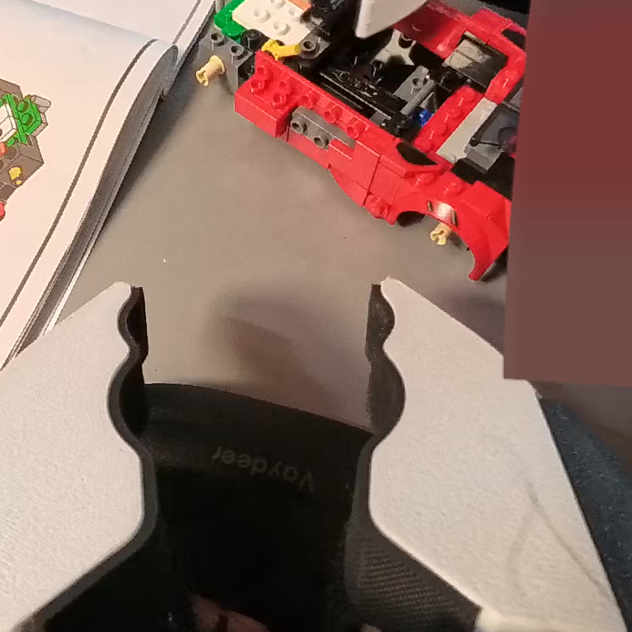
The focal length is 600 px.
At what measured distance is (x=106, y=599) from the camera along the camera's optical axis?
0.216 ft

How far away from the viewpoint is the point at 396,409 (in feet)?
0.311

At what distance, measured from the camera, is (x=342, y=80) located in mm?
188

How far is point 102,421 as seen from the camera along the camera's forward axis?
86 mm

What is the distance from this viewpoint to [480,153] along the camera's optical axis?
0.175 meters

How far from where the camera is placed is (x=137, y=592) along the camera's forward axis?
0.070m

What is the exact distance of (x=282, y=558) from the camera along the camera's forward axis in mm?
129

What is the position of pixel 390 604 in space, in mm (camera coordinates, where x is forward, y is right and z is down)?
(73, 8, 35)

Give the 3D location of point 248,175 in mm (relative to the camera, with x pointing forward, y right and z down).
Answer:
(187, -23, -44)

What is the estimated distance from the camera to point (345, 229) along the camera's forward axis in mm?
184

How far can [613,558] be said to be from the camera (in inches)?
2.81
